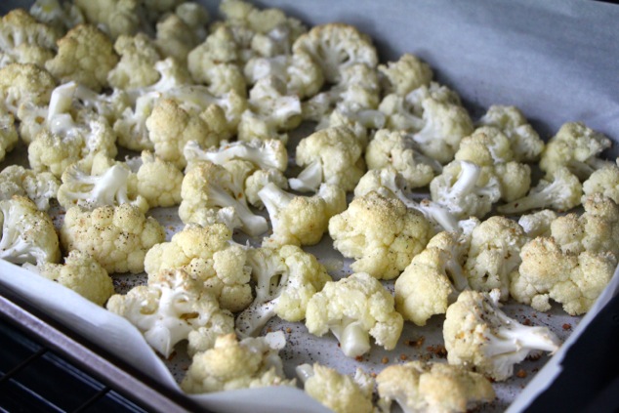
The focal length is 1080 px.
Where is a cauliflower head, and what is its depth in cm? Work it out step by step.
Position in the image: (111, 235)
Endpoints: (61, 227), (162, 241)
Span in the image = √((162 - 61)² + (241 - 227)²) = 102 px
Physical span ≈ 4.7 cm
Depth = focal length × physical span / span in the image = 1080 × 4.7 / 102 = 49.8 cm
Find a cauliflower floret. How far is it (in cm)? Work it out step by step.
Position in the image: (174, 312)
Endpoints: (110, 297), (233, 327)
Span in the image = √((233 - 110)² + (327 - 297)²) = 127 px
Physical span ≈ 5.2 cm
Depth = focal length × physical span / span in the image = 1080 × 5.2 / 127 = 44.2 cm
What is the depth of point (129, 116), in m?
0.578
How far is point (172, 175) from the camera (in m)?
0.529
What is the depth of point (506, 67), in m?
0.597
